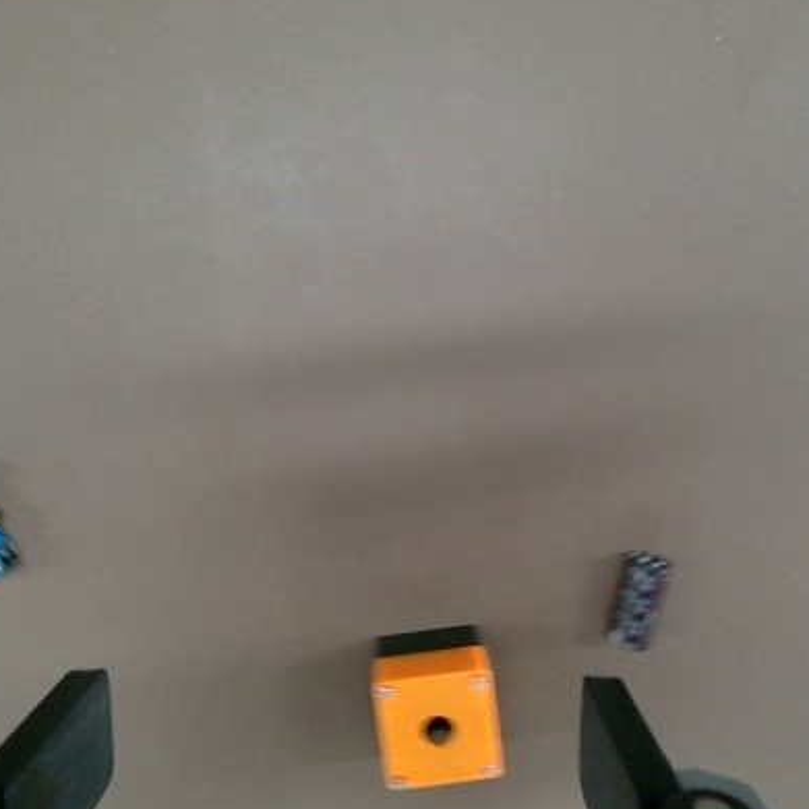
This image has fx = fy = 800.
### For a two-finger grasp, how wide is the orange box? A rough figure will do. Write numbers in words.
eight centimetres

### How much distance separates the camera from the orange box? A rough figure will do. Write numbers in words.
fifty-one centimetres

